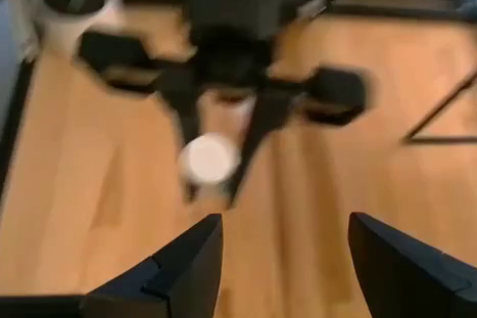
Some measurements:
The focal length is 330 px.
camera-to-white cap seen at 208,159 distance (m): 0.18
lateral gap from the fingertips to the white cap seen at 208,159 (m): left by 0.04
